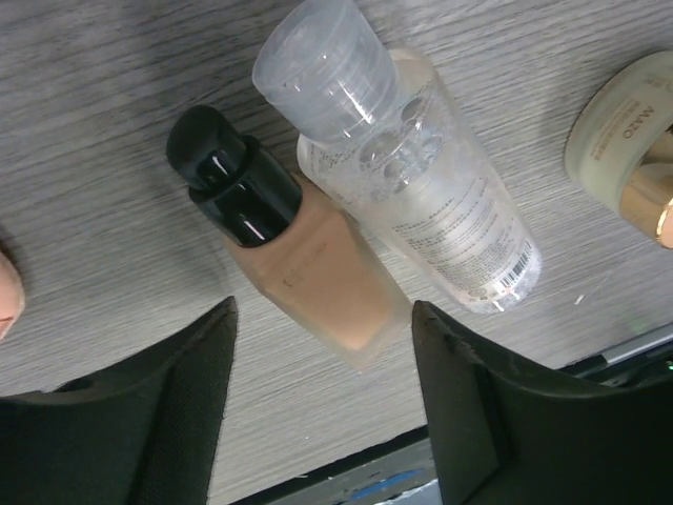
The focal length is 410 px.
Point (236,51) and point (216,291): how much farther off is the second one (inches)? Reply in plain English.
Something like 2.0 inches.
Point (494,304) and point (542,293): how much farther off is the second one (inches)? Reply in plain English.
Something like 3.7 inches.
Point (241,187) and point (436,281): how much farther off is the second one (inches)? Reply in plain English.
Something like 1.5 inches.
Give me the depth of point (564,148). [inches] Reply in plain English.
That's 6.5 inches.
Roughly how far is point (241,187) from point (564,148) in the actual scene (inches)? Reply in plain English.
5.3 inches
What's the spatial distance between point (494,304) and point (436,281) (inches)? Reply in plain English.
They're about 0.9 inches apart.
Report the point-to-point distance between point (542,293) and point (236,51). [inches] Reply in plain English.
~8.3 inches
